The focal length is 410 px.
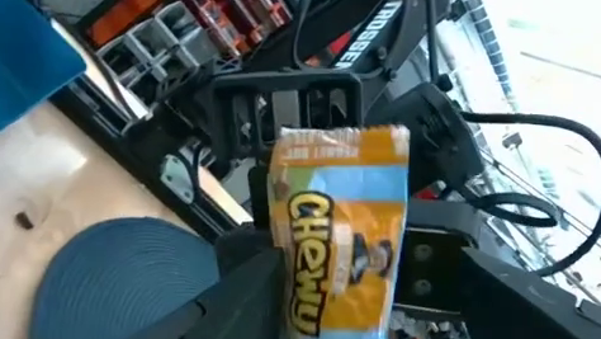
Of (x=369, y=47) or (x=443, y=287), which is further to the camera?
(x=369, y=47)

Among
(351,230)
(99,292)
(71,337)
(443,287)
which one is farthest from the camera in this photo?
(99,292)

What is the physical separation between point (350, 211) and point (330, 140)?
0.018 metres

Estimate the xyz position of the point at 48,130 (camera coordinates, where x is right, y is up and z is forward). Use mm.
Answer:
(-244, 38, 421)

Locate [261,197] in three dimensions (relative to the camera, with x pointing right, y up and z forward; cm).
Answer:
(-1.4, -1.1, 15.9)

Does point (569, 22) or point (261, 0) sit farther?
point (569, 22)

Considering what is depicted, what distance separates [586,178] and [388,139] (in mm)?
4979

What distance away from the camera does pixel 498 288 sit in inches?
3.13

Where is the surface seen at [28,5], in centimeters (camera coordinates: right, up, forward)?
(-24.3, 14.6, 39.6)

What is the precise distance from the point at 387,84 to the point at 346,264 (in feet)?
0.819

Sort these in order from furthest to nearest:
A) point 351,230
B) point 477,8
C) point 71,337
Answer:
point 477,8, point 71,337, point 351,230

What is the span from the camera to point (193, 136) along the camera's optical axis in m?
0.506

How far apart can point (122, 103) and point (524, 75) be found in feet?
13.601

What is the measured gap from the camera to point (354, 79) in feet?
0.491

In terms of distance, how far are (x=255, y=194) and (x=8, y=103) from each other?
33.4 centimetres

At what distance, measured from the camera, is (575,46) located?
3.235 meters

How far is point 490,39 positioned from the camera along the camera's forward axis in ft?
12.524

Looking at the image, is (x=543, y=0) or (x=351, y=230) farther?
(x=543, y=0)

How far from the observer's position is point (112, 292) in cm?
34.3

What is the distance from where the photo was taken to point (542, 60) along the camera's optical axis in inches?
145.32

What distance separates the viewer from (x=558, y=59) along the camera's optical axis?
3.512 metres

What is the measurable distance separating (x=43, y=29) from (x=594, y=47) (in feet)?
12.365

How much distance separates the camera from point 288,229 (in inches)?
3.97
